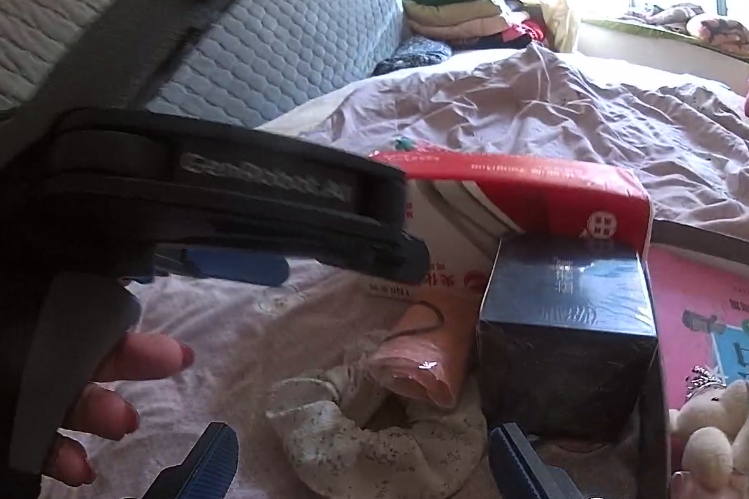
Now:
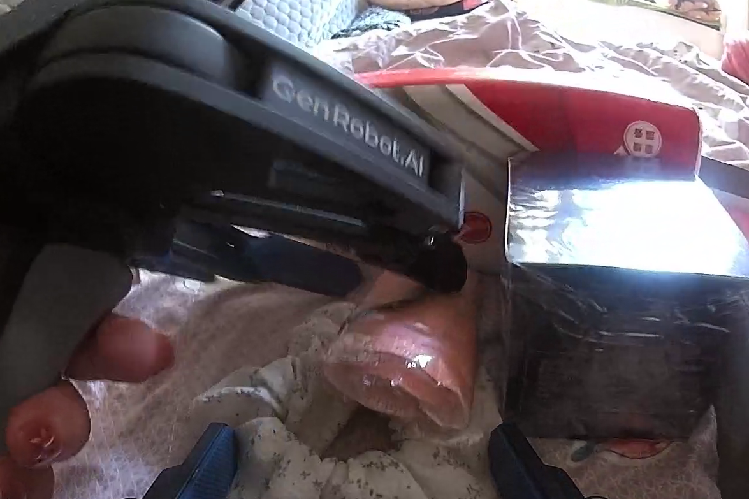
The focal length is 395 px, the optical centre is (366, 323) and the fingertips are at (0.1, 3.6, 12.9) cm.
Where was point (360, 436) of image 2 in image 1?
[389, 411]
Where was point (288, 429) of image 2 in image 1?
[341, 410]
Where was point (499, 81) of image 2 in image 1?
[499, 179]
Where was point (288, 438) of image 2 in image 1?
[341, 415]
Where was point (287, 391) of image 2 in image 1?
[343, 386]
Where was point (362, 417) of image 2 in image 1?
[390, 400]
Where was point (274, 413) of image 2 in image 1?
[333, 399]
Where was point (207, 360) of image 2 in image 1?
[281, 363]
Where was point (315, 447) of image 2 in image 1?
[359, 421]
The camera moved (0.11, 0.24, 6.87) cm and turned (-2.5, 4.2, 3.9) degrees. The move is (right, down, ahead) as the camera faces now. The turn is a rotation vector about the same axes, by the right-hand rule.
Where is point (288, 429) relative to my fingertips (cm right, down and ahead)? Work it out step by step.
Same point in image 1: (341, 410)
Lens distortion: small
Corrected for the turn = (341, 410) rotated by (2.5, -4.2, -3.9) degrees = (318, 395)
Shift in y = 395 - 429 = -34 px
Pixels from centre = 395 - 323 = 72 px
Depth = (focal length × move down - pixels from centre × move ahead) / shift = (395 × 0.24 - 72 × 6.87) / (-34) = (94.8 - 494.64) / (-34) = -399.84 / (-34) = 11.8 cm
Right of the camera ≈ -2.4 cm
Down from the camera ≈ 3.3 cm
Offset = (right, down, depth) - fingertips = (-2.4, 3.3, 11.8) - (0.1, 3.6, 12.9) = (-2.5, -0.3, -1.1) cm
Between the fingers? maybe
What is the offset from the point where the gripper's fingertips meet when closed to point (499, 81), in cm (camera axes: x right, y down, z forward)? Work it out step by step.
Same point in image 1: (499, 179)
Lens distortion: too large to triangulate
Depth ≈ 12.1 cm
Right of the camera ≈ 4.9 cm
Down from the camera ≈ -9.0 cm
Offset = (right, down, depth) - fingertips = (4.9, -9.0, 12.1) - (0.1, 3.6, 12.9) = (4.8, -12.6, -0.8) cm
Between the fingers? no
